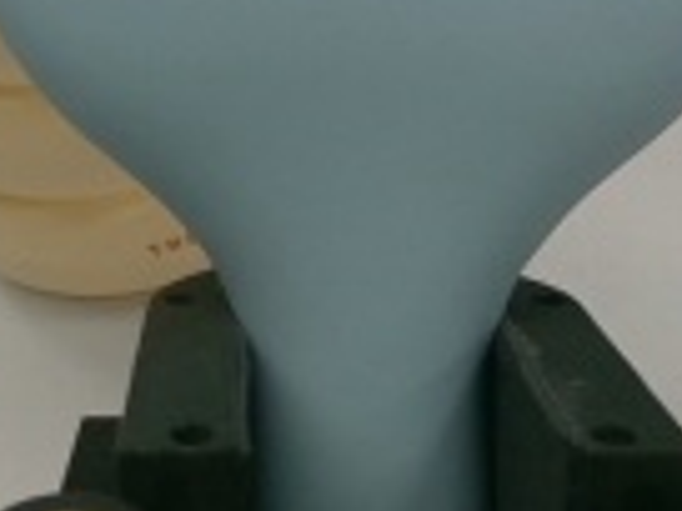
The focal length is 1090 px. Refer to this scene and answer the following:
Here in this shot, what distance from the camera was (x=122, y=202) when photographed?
0.831 feet

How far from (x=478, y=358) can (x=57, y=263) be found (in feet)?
0.617

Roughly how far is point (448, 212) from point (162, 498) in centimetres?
3.1

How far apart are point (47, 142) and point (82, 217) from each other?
2.4cm

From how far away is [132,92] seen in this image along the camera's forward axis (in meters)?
0.083

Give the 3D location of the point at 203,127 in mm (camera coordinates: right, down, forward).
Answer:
(-11, -10, 83)

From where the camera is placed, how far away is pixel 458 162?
3.25 inches

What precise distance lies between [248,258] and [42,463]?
6.85 inches

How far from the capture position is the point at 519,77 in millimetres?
79

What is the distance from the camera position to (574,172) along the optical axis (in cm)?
8.5

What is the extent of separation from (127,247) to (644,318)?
0.402ft

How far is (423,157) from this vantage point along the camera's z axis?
0.082m

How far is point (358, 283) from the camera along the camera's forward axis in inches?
3.39

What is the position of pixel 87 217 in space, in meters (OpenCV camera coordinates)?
(-0.060, -0.009, 0.254)

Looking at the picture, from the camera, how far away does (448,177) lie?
8.3cm

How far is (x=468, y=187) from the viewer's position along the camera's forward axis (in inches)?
3.30

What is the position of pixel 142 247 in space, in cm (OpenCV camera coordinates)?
(-4.8, -0.2, 25.8)
